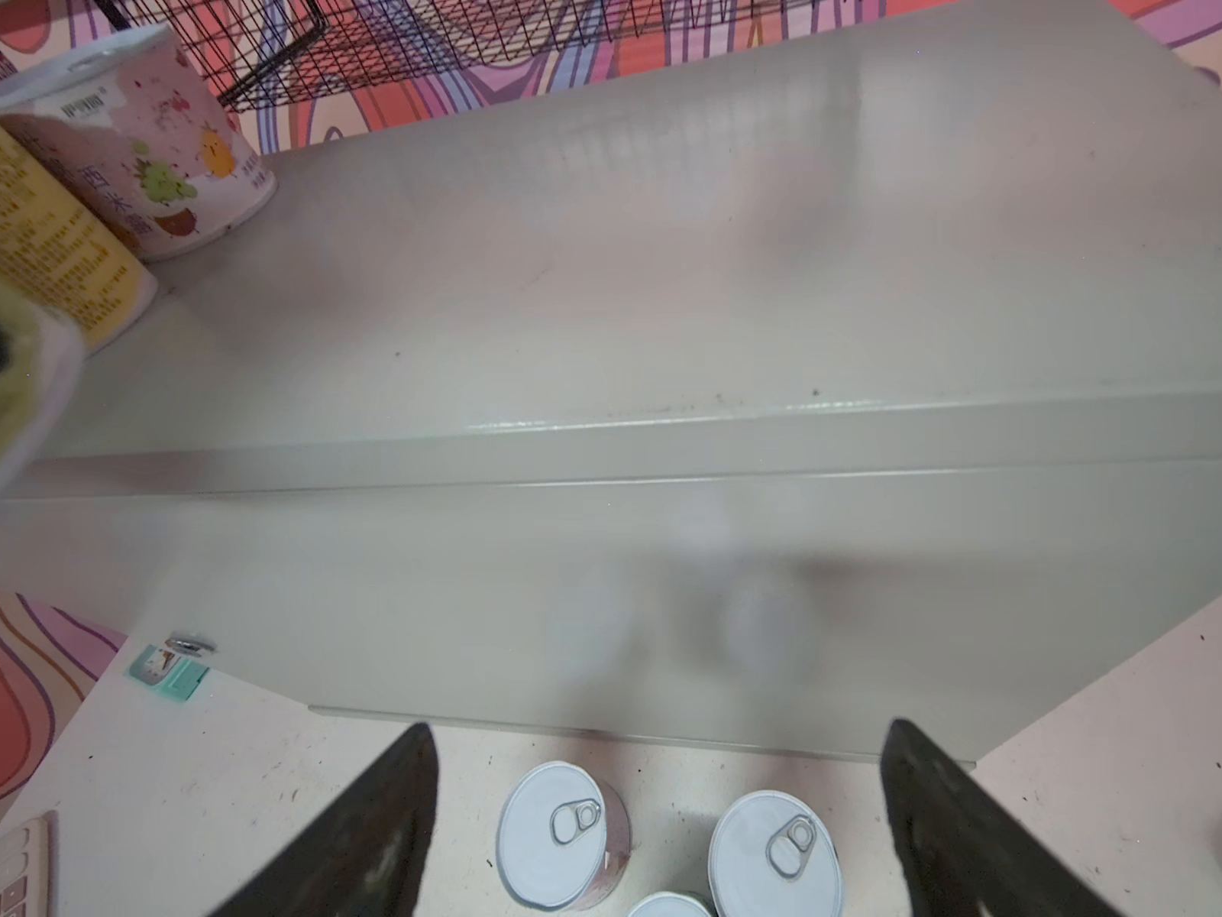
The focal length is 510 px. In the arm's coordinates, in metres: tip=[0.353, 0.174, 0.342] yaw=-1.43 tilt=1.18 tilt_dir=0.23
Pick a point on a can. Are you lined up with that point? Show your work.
Can: pixel (566, 823)
Where the gripper would land, going straight down: (744, 868)
Gap right in the picture ≈ -0.110 m
Gap up in the picture ≈ 0.024 m
Picture right, in the arm's axes = (cos(yaw), sin(yaw)) = (cos(-1.43), sin(-1.43)) = (0.140, -0.990)
Picture up, in the arm's axes = (-sin(yaw), cos(yaw)) = (0.990, 0.140)
Move = gap right · picture right + gap up · picture up = -0.110 · (0.140, -0.990) + 0.024 · (0.990, 0.140) = (0.008, 0.112) m
Goal = tip + move = (0.353, 0.174) + (0.008, 0.112) = (0.361, 0.286) m
Distance to move = √(0.008² + 0.112²) = 0.112 m
Lined up (within 0.02 m)? 0.112 ≥ 0.02, so no
